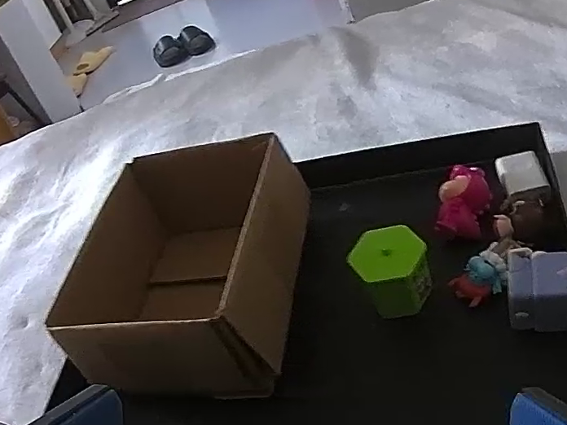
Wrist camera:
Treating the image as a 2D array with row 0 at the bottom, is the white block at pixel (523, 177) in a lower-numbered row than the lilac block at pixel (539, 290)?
no

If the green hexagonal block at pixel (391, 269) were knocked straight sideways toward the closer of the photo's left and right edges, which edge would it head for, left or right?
right

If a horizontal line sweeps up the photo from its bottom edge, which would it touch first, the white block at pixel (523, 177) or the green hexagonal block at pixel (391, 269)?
the green hexagonal block

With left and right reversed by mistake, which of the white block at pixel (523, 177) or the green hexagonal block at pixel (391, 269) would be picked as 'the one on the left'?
the white block

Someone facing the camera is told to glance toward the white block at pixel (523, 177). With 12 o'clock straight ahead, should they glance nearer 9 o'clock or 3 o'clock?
9 o'clock

